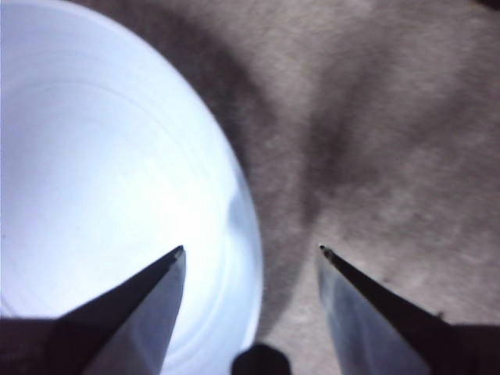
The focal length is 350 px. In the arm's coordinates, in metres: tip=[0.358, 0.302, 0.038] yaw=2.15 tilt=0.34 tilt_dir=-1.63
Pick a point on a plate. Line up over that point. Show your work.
Plate: at (102, 196)
Spot straight below the gripper: (256, 253)
Error right in the image ~ -0.081 m
Error up in the image ~ 0.013 m
Image right, in the arm's axes = (cos(yaw), sin(yaw)) = (cos(2.15), sin(2.15)) = (-0.547, 0.837)
Image up, in the arm's axes = (-sin(yaw), cos(yaw)) = (-0.837, -0.547)
Move = error right * image right + error up * image up = -0.081 * (-0.547, 0.837) + 0.013 * (-0.837, -0.547) = (0.033, -0.075) m
Goal = tip + move = (0.358, 0.302) + (0.033, -0.075) = (0.391, 0.227) m
Length of the move = sqrt(0.033**2 + (-0.075)**2) = 0.082 m
Lined up already (within 0.02 m)? 0.082 >= 0.02, so no
